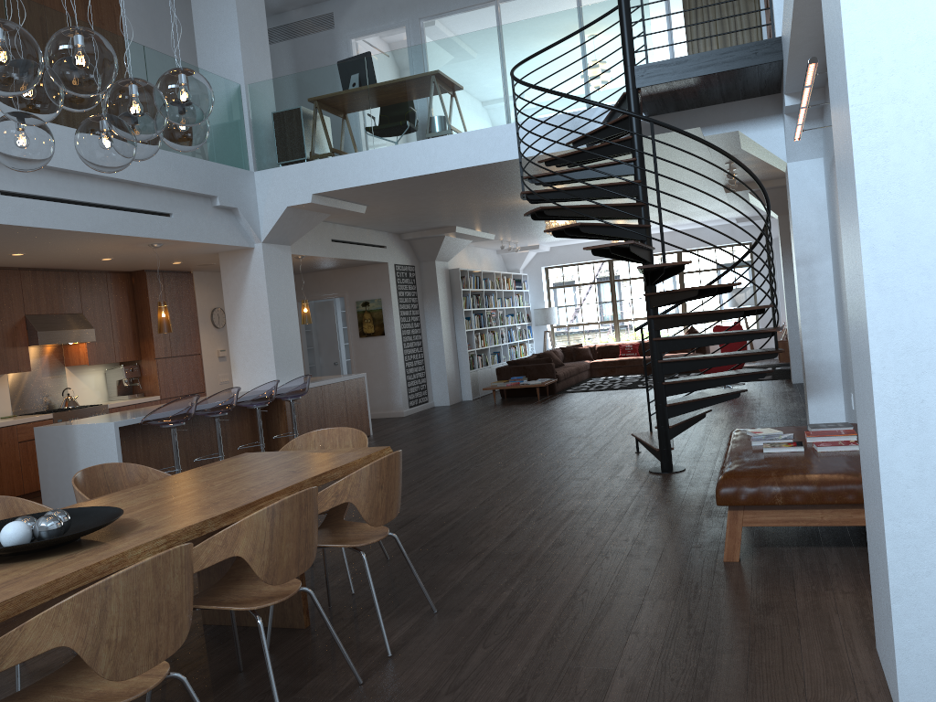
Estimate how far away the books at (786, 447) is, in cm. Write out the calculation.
Edge pixels: (763, 447), (803, 446)
Actual size ≈ 24.2 cm
Apparent size = √((803 − 763)² + (447 − 446)²) = 40 px
Focal length ≈ 810 px
Distance from the camera = focal length × actual size ÷ apparent size = 810 × 24.2 ÷ 40 = 490.1 cm
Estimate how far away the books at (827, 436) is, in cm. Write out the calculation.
Edge pixels: (805, 437), (857, 435)
Actual size ≈ 31.7 cm
Apparent size = √((857 − 805)² + (437 − 435)²) = 52 px
Distance from the camera = focal length × actual size ÷ apparent size = 810 × 31.7 ÷ 52 = 493.8 cm
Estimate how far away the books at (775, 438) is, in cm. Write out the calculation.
Edge pixels: (751, 441), (793, 435)
Actual size ≈ 27.1 cm
Apparent size = √((793 − 751)² + (441 − 435)²) = 42 px
Distance from the camera = focal length × actual size ÷ apparent size = 810 × 27.1 ÷ 42 = 522.6 cm
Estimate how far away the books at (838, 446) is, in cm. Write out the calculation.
Edge pixels: (813, 447), (858, 445)
Actual size ≈ 26.2 cm
Apparent size = √((858 − 813)² + (447 − 445)²) = 45 px
Distance from the camera = focal length × actual size ÷ apparent size = 810 × 26.2 ÷ 45 = 471.6 cm
